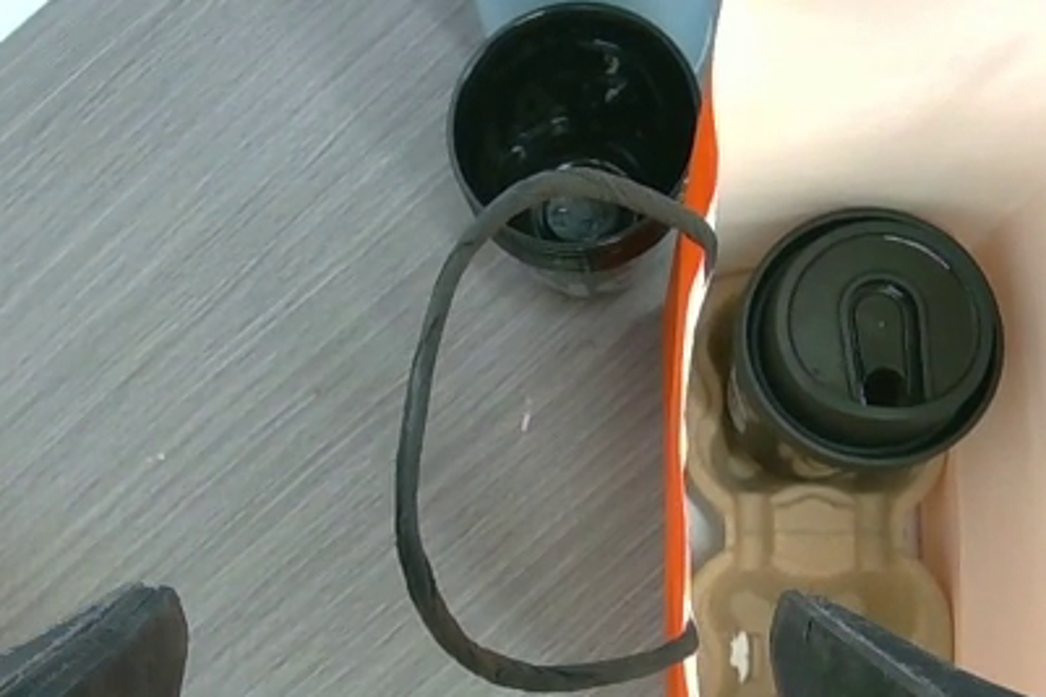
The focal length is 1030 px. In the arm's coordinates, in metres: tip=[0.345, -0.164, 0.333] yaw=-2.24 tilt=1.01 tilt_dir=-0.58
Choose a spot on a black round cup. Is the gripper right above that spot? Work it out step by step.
Black round cup: pixel (869, 343)
Spot straight below the gripper: (588, 608)
Offset right in the image: about 0.099 m
Offset up in the image: about 0.083 m
Image right, in the arm's axes = (cos(yaw), sin(yaw)) = (cos(-2.24), sin(-2.24)) = (-0.620, -0.784)
Image up, in the arm's axes = (-sin(yaw), cos(yaw)) = (0.784, -0.620)
Move = offset right * image right + offset up * image up = 0.099 * (-0.620, -0.784) + 0.083 * (0.784, -0.620) = (0.004, -0.129) m
Target = tip + move = (0.345, -0.164) + (0.004, -0.129) = (0.349, -0.293) m
Distance to move = sqrt(0.004^2 + (-0.129)^2) = 0.129 m
Lined up (within 0.02 m)? 0.129 >= 0.02, so no
